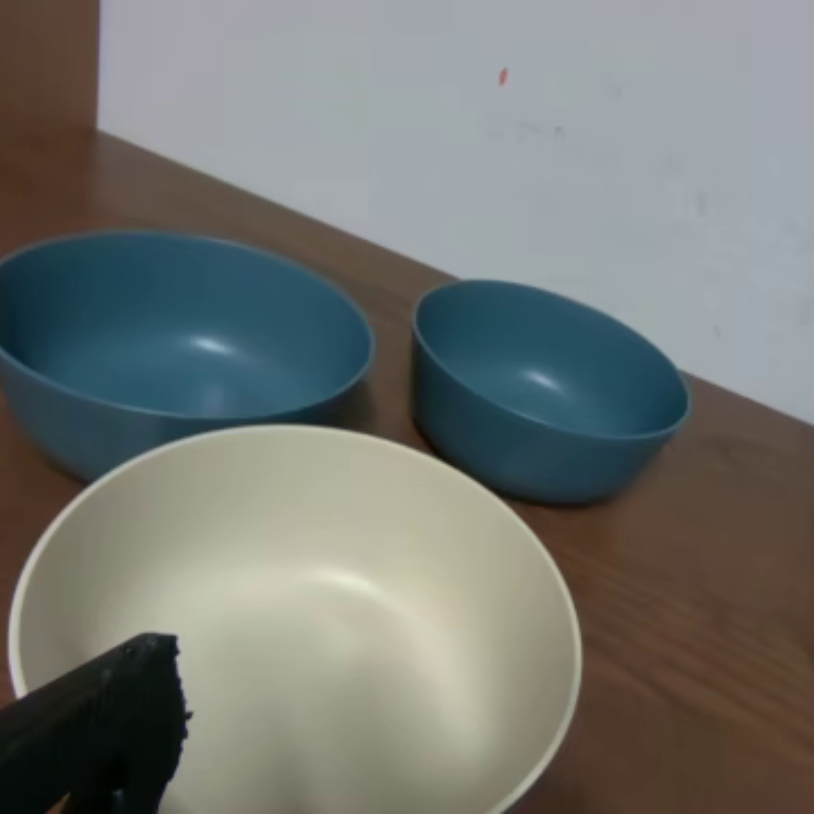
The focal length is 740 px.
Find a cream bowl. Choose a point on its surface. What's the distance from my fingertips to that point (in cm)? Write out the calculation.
Where the fingertips would meet: pixel (511, 668), depth ~ 9.5 cm
Cream bowl: pixel (349, 584), depth ~ 30.0 cm
Ahead = object depth - fingertip depth = 30.0 - 9.5 = 20.5 cm
Right of the fingertips ~ -6.8 cm
Down from the fingertips ~ 3.8 cm
Distance = sqrt(ahead**2 + right**2 + down**2) = sqrt(20.5**2 + (-6.8)**2 + 3.8**2) = 21.9 cm
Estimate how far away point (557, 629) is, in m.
0.252
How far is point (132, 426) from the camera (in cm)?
28.0
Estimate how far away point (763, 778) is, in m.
0.300
